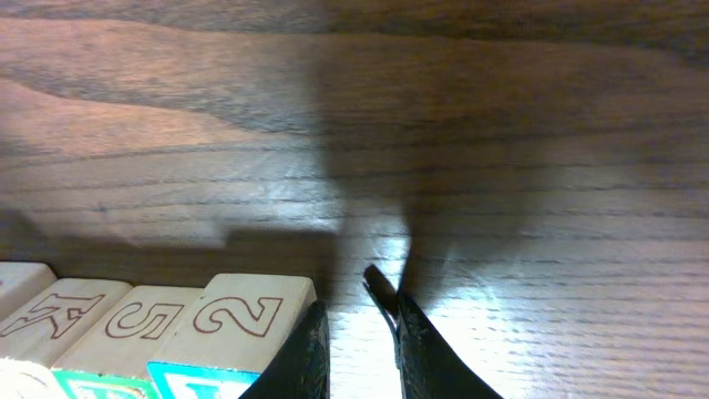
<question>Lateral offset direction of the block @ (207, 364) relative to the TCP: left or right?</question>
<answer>Hmm, left.</answer>
